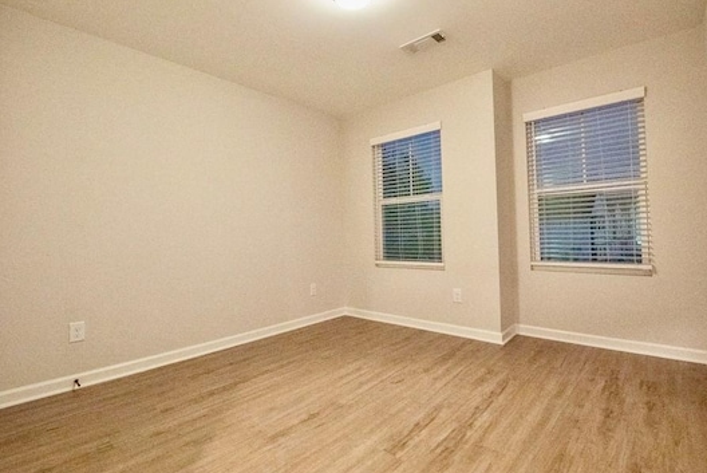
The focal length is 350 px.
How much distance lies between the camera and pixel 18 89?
7.02ft

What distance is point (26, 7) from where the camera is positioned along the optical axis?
2106 millimetres

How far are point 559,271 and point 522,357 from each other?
0.89 meters

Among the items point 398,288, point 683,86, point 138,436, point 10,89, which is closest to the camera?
point 138,436

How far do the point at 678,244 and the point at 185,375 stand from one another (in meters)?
3.71

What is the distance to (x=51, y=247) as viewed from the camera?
228 cm

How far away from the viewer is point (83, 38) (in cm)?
238

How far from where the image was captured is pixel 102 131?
2467 millimetres

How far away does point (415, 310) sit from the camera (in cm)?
374

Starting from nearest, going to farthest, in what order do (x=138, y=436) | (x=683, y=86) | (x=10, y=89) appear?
(x=138, y=436) → (x=10, y=89) → (x=683, y=86)

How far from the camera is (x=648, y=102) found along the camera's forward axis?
8.78 ft

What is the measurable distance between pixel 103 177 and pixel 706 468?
3606 millimetres

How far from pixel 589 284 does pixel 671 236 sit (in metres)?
0.66

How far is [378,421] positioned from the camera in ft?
6.19

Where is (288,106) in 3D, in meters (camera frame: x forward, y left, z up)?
(3.75, 0.70, 1.40)

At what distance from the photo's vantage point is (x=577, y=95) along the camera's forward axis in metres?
2.97

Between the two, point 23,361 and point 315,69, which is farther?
point 315,69

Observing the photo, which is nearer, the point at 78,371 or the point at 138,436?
the point at 138,436

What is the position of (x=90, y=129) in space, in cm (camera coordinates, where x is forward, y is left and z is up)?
(241, 181, 74)

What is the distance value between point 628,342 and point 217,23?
3845mm

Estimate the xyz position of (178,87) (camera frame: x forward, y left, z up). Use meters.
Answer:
(2.86, 1.43, 1.22)

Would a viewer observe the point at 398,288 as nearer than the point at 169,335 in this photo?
No

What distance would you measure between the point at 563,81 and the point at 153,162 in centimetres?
349
